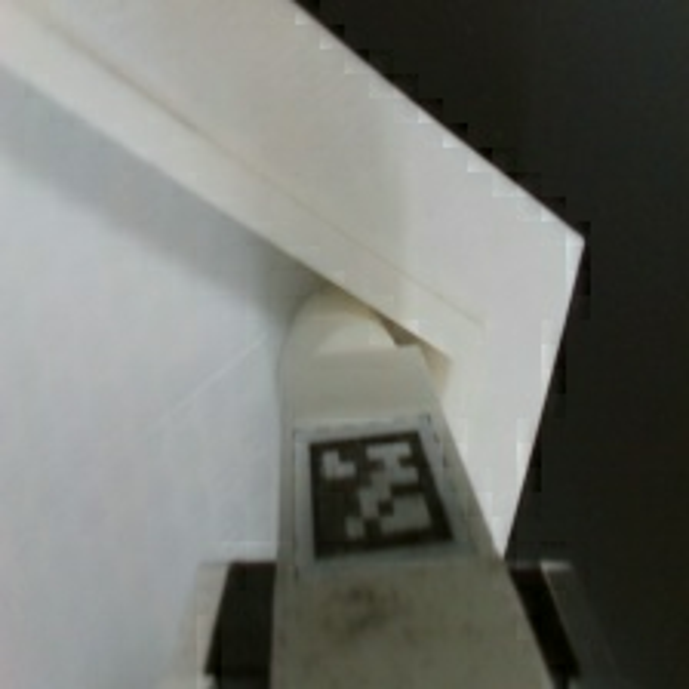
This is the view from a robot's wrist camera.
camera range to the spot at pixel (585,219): 0.151 meters
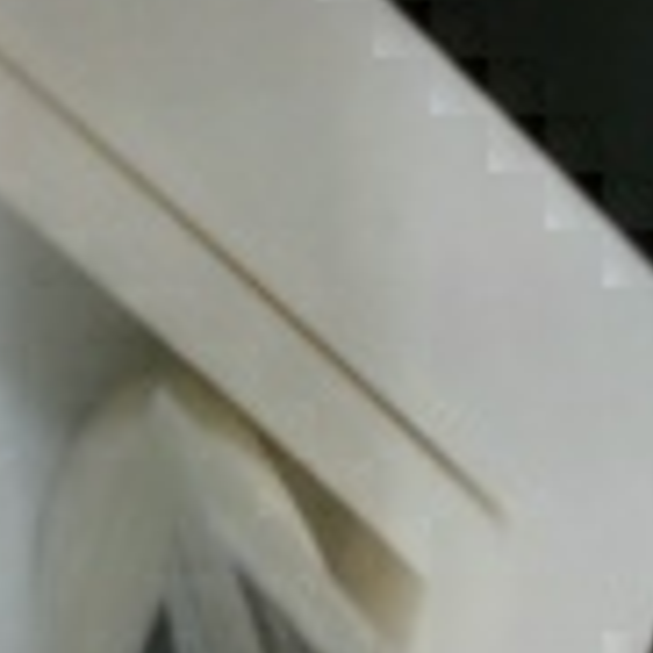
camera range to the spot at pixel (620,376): 0.128 meters
